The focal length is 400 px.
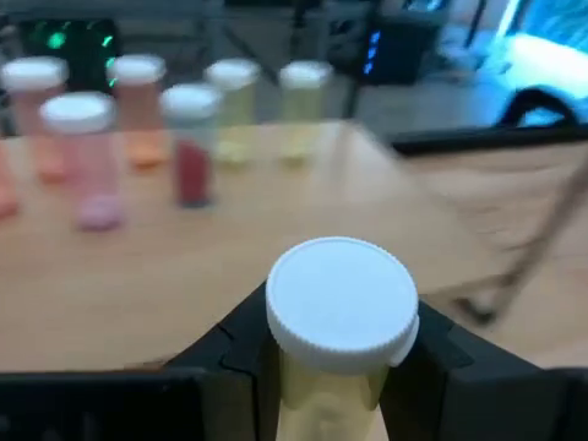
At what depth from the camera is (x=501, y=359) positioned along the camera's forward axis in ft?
0.206

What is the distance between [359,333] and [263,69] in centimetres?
362.4

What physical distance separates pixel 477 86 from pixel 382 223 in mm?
4169

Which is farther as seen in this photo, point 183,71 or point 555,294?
point 183,71

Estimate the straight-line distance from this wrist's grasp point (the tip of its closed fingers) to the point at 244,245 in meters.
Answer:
0.104

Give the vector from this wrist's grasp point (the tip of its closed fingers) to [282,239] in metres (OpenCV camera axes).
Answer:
(-0.014, -0.010, 0.105)

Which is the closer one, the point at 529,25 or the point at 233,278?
the point at 233,278

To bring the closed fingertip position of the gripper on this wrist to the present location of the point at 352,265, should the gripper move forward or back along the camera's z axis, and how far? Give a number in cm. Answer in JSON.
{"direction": "back", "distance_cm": 3.1}

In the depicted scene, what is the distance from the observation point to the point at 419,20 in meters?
3.259

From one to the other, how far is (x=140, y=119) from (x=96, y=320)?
0.417 ft

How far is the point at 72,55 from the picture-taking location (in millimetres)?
2349

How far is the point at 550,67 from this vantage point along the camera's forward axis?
13.601 ft

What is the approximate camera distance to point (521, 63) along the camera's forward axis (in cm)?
418.5

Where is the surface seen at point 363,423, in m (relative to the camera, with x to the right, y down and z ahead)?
(0.015, 0.044, 0.086)

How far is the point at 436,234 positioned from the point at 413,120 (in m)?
2.883

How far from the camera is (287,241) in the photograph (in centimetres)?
21.4

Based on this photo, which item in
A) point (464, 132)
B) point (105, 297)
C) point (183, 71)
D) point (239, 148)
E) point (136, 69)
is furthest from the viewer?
point (183, 71)

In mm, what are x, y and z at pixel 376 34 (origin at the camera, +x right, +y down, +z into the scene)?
(679, -1530, 3287)

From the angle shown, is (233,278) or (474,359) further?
(233,278)

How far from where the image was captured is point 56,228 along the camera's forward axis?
0.198 m

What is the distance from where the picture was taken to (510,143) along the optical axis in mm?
471

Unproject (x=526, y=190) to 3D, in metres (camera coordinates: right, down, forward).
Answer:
(0.230, -0.030, 0.396)

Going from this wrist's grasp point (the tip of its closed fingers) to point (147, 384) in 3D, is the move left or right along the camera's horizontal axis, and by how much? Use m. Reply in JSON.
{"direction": "left", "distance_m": 0.021}

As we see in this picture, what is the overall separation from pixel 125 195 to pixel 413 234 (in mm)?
169

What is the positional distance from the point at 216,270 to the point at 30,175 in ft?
0.445

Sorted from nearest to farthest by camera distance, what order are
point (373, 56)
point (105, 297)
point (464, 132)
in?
point (105, 297), point (464, 132), point (373, 56)

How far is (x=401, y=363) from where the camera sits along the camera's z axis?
0.074m
